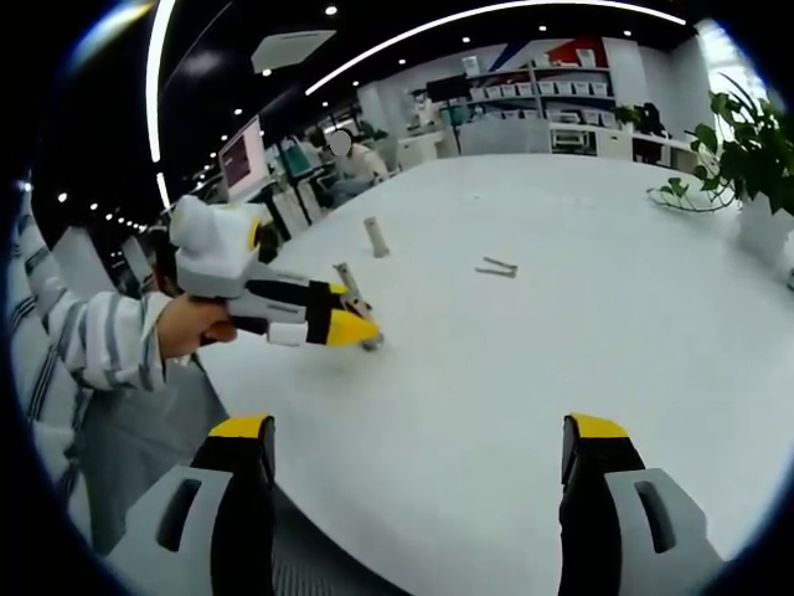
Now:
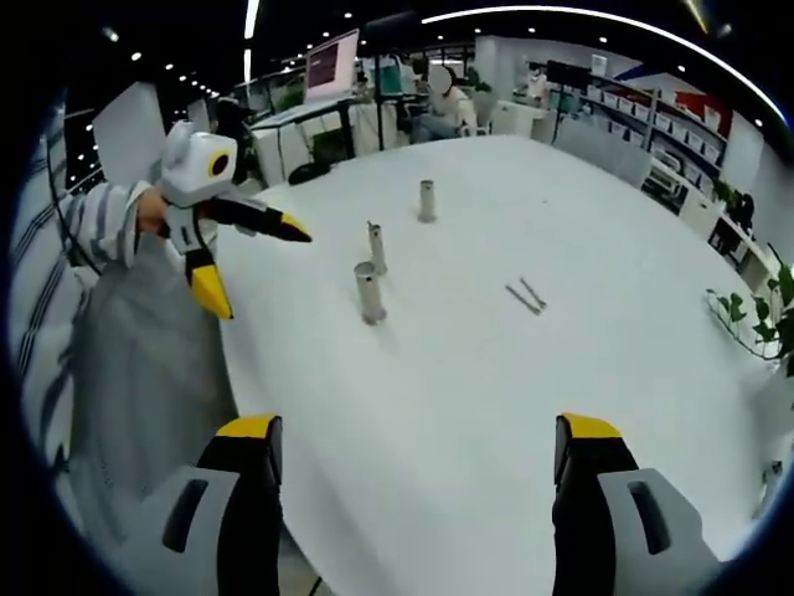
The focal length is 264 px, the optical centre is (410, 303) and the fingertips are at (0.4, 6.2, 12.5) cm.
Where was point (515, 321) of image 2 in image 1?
[495, 291]
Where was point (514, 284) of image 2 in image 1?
[481, 265]
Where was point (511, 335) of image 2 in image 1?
[500, 301]
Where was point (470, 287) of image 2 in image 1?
[445, 283]
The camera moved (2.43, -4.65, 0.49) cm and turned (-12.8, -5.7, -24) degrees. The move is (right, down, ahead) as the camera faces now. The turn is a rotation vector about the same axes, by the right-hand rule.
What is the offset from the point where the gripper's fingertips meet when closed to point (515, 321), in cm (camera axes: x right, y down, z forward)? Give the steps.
In image 1: (495, 291)
Lens distortion: small
Corrected for the turn = (495, 291) rotated by (12.8, 5.7, 24) degrees = (536, 275)
Parallax in y = 275 - 321 = -46 px
Pixels from centre = 275 - 303 = -28 px
Depth = (focal length × move down - pixels from centre × move ahead) / parallax = (264 × (-4.65) - (-28) × 0.49) / (-46) = (-1227.6 - (-13.72)) / (-46) = -1213.88 / (-46) = 26.4 cm
Right of the camera ≈ 11.1 cm
Down from the camera ≈ 1.9 cm
Offset = (right, down, depth) - fingertips = (11.1, 1.9, 26.4) - (0.4, 6.2, 12.5) = (10.7, -4.3, 13.9) cm
Would the fingertips close on that exact spot? no
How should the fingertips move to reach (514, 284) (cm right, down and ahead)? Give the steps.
In image 1: (481, 265)
Lens distortion: small
Corrected for the turn = (481, 265) rotated by (12.8, 5.7, 24) degrees = (536, 243)
Parallax in y = 243 - 284 = -41 px
Pixels from centre = 243 - 303 = -60 px
Depth = (focal length × move down - pixels from centre × move ahead) / parallax = (264 × (-4.65) - (-60) × 0.49) / (-41) = (-1227.6 - (-29.4)) / (-41) = -1198.2 / (-41) = 29.2 cm
Right of the camera ≈ 12.2 cm
Down from the camera ≈ -2.1 cm
Offset = (right, down, depth) - fingertips = (12.2, -2.1, 29.2) - (0.4, 6.2, 12.5) = (11.8, -8.3, 16.7) cm
Would the fingertips close on that exact spot? no
